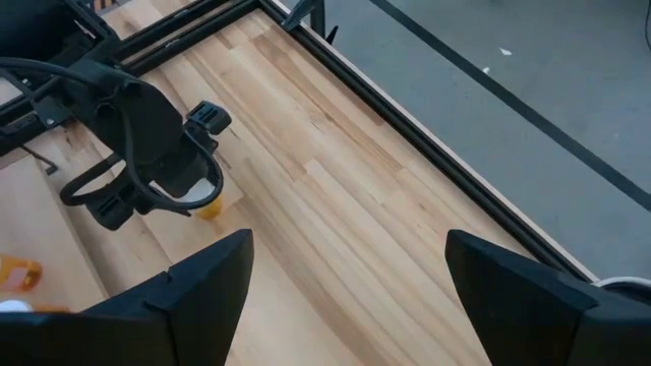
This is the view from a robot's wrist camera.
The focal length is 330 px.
- the spot at pixel (x=60, y=163)/the spot at pixel (x=560, y=54) farther from lens: The spot at pixel (x=560, y=54)
- closer one (the spot at pixel (x=381, y=317), the spot at pixel (x=542, y=50)): The spot at pixel (x=381, y=317)
- the spot at pixel (x=332, y=26) distance from lens: 1.79 m
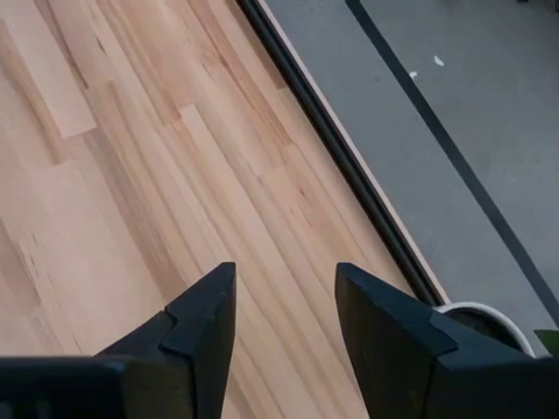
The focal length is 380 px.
- the spot at pixel (x=411, y=376)/the spot at pixel (x=87, y=333) farther from lens: The spot at pixel (x=87, y=333)
- closer one (the spot at pixel (x=365, y=214), the spot at pixel (x=495, y=128)): The spot at pixel (x=365, y=214)
- the spot at pixel (x=328, y=370) distance from lens: 0.44 m
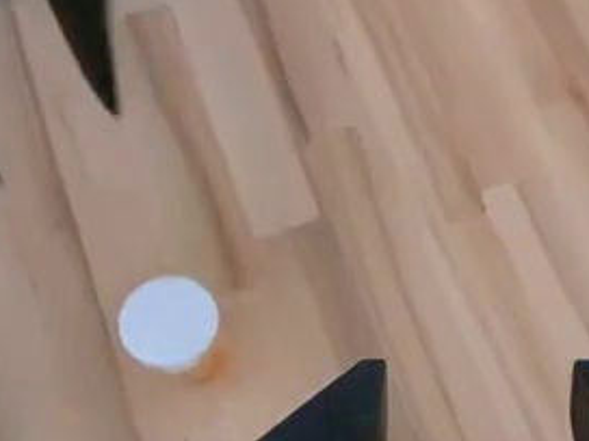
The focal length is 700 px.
- closer one (the spot at pixel (x=217, y=14), the spot at pixel (x=269, y=333)): The spot at pixel (x=269, y=333)
- the spot at pixel (x=535, y=74) distance from lens: 0.45 m
